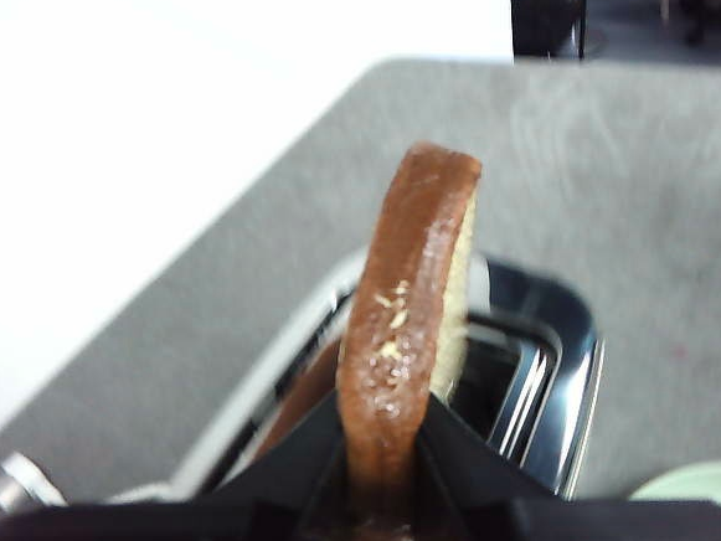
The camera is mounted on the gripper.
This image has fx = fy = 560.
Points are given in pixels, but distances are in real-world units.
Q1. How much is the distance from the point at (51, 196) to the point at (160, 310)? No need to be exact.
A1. ~16 cm

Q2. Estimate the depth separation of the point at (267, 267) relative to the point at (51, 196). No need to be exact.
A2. The point at (267, 267) is 9 cm farther back.

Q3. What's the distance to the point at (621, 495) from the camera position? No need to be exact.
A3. 37 cm or so.

